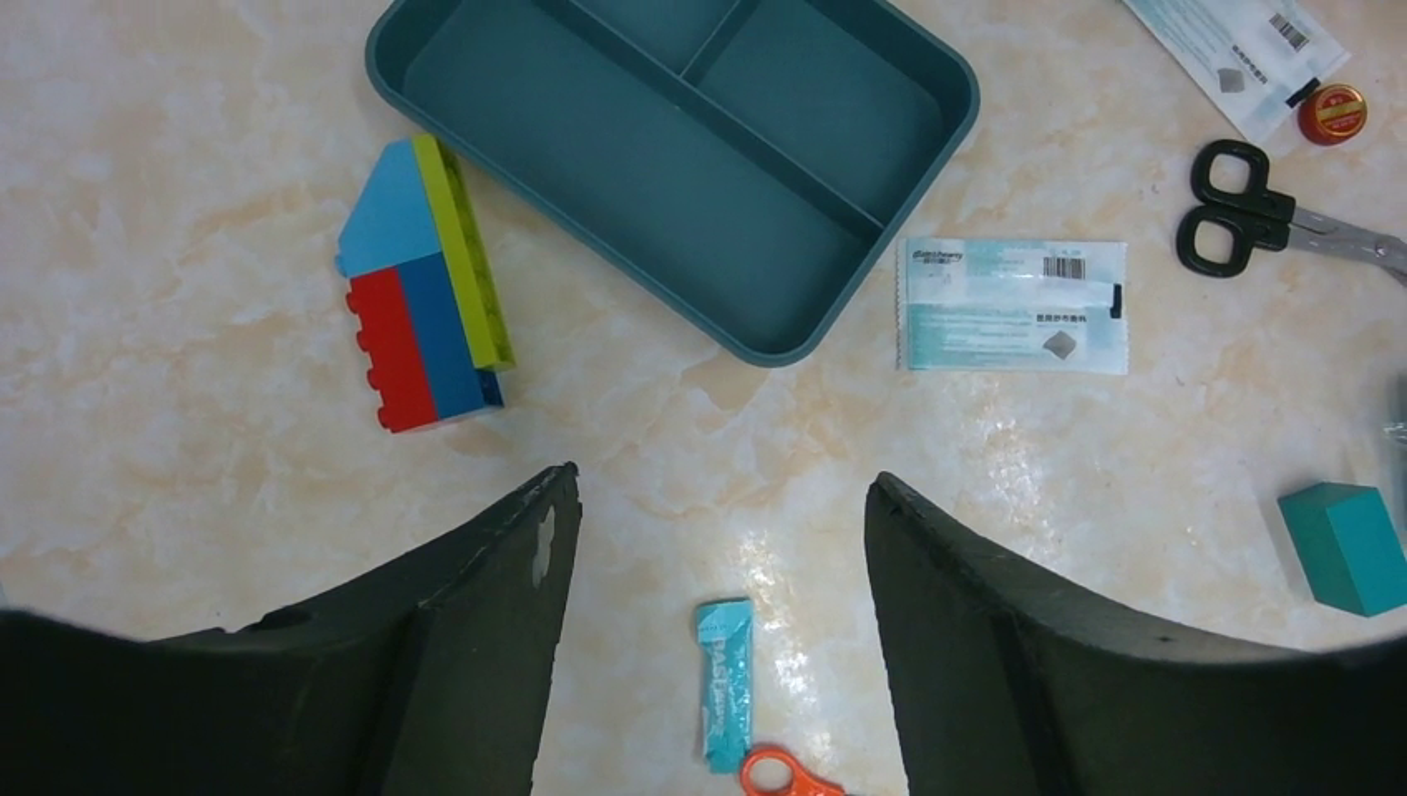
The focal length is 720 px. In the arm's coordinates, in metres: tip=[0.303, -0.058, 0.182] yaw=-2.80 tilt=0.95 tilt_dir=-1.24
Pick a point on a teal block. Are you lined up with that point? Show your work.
Teal block: pixel (1336, 513)
Spot straight below the gripper: (710, 471)
Error right in the picture ≈ 0.263 m
Error up in the picture ≈ -0.017 m
Picture right, in the arm's axes = (cos(yaw), sin(yaw)) = (cos(-2.80), sin(-2.80)) = (-0.942, -0.335)
Picture up, in the arm's axes = (-sin(yaw), cos(yaw)) = (0.335, -0.942)
Move = error right × picture right + error up × picture up = 0.263 × (-0.942, -0.335) + (-0.017) × (0.335, -0.942) = (-0.253, -0.072) m
Goal = tip + move = (0.303, -0.058) + (-0.253, -0.072) = (0.050, -0.130) m
Distance to move = √((-0.253)² + (-0.072)²) = 0.263 m
Lined up (within 0.02 m)? 0.263 ≥ 0.02, so no
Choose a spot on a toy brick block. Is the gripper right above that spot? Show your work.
Toy brick block: pixel (397, 380)
Spot straight below the gripper: (710, 471)
Error right in the picture ≈ -0.122 m
Error up in the picture ≈ 0.035 m
Picture right, in the arm's axes = (cos(yaw), sin(yaw)) = (cos(-2.80), sin(-2.80)) = (-0.942, -0.335)
Picture up, in the arm's axes = (-sin(yaw), cos(yaw)) = (0.335, -0.942)
Move = error right × picture right + error up × picture up = -0.122 × (-0.942, -0.335) + 0.035 × (0.335, -0.942) = (0.127, 0.008) m
Goal = tip + move = (0.303, -0.058) + (0.127, 0.008) = (0.430, -0.050) m
Distance to move = √(0.127² + 0.008²) = 0.127 m
Lined up (within 0.02 m)? 0.127 ≥ 0.02, so no
